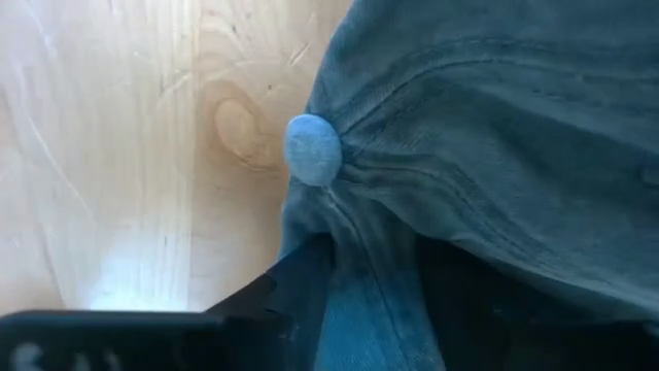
From the wrist camera view, how far is the round top button from the fingertips?
(A) 2.2 cm
(B) 1.1 cm
(C) 4.4 cm
C
From the wrist camera view, how far is the grey hat from the fingertips?
(A) 2.0 cm
(B) 4.9 cm
(C) 3.1 cm
(D) 1.2 cm
B
